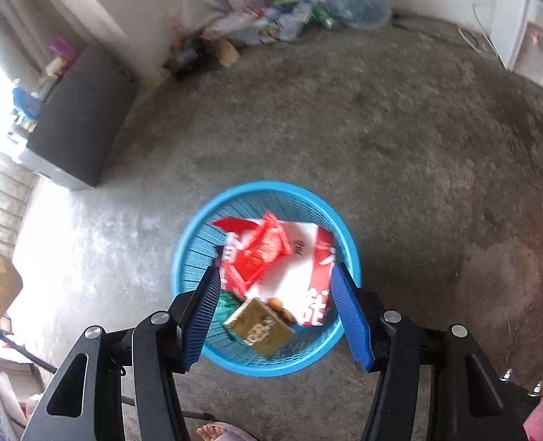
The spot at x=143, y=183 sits seven hundred twenty-seven millimetres from the camera.
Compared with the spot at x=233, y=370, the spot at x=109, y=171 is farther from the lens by five hundred eighty-four millimetres.
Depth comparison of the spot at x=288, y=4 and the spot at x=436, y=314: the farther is the spot at x=288, y=4.
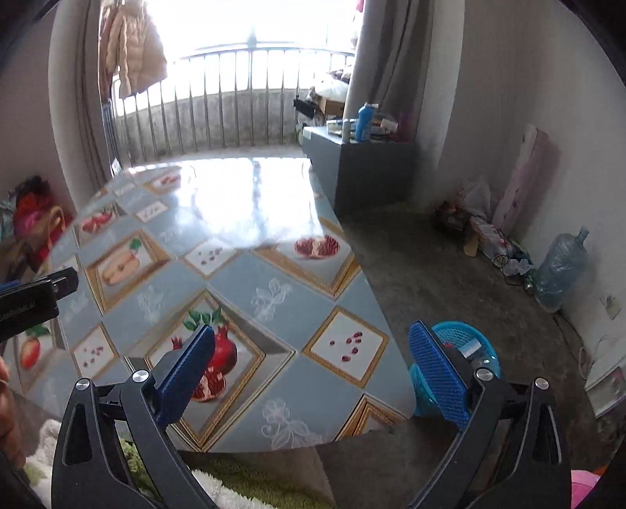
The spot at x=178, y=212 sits three hundred eighty-two millimetres from the camera.
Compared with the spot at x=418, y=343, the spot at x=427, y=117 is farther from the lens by one thousand forty-five millimetres.
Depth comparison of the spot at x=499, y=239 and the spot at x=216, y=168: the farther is the spot at x=499, y=239.
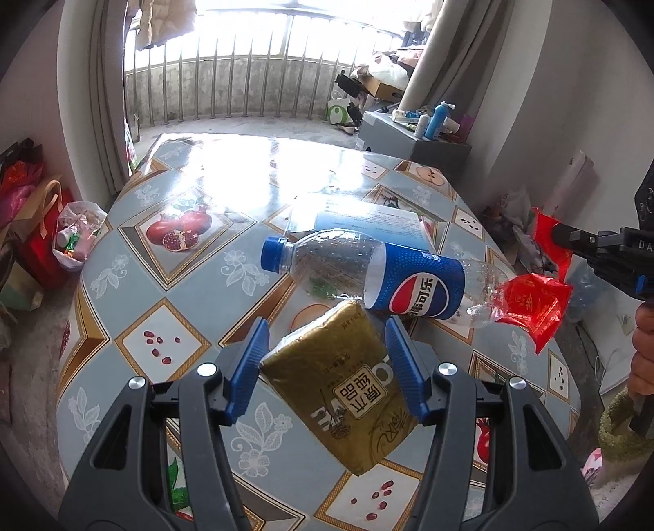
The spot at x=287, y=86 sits one thousand seven hundred ninety-three millimetres from the camera.
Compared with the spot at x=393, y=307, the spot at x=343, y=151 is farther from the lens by two hundred seventy-two millimetres.
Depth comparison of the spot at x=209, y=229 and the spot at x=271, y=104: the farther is the spot at x=271, y=104.
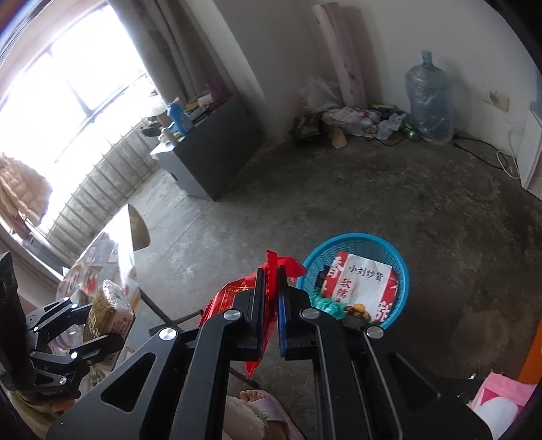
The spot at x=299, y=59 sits one thousand thirty-six millimetres from the camera.
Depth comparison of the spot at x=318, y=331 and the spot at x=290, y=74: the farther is the spot at x=290, y=74.
